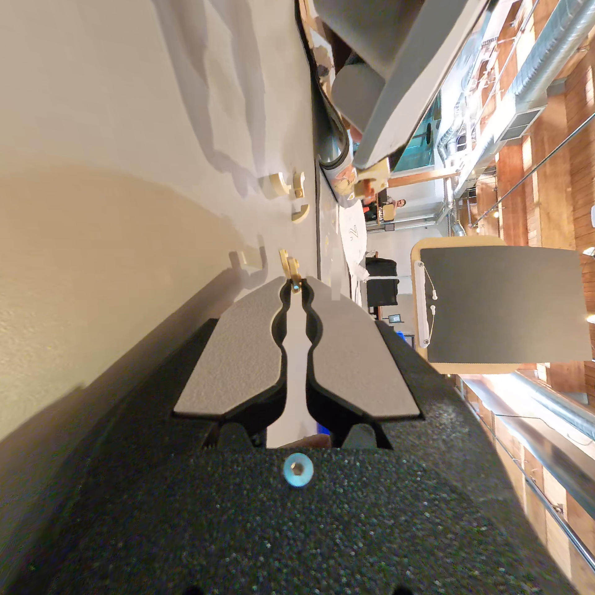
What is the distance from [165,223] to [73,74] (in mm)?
46

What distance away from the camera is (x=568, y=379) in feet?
11.720

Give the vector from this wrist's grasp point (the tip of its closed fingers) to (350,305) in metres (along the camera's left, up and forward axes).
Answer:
(-0.022, -0.013, -0.040)

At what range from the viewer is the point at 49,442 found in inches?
2.46

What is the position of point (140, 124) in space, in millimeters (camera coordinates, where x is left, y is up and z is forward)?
(57, 63, 91)

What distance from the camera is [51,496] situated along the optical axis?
0.062 metres

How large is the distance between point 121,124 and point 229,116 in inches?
3.06

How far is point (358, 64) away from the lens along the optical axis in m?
0.146

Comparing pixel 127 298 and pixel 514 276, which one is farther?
pixel 514 276

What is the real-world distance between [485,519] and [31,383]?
100 millimetres

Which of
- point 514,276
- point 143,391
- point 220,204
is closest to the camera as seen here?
point 143,391

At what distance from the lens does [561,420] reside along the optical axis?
3004mm

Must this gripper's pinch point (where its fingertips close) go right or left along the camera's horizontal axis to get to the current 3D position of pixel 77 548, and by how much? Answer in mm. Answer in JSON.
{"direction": "left", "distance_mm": 35}

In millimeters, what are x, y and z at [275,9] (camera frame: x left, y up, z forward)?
(19, 252, 218)

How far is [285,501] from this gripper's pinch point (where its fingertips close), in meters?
0.109

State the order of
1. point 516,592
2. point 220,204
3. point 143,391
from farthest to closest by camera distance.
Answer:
point 220,204
point 143,391
point 516,592

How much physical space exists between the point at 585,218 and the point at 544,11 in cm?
276.6

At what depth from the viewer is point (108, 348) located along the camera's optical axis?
0.252 ft

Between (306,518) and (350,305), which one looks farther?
(350,305)

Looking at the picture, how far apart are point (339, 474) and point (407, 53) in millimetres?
127

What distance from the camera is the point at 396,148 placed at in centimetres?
10.5

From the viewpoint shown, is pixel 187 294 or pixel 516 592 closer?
pixel 516 592

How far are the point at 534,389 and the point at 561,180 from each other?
3.006m

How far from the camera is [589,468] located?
2537mm

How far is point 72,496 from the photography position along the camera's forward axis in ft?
0.218

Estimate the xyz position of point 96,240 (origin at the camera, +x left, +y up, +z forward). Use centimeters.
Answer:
(6.0, 1.7, 7.5)

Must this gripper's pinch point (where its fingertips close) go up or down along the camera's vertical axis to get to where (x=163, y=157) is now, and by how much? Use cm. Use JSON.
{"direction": "up", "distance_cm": 4.6}
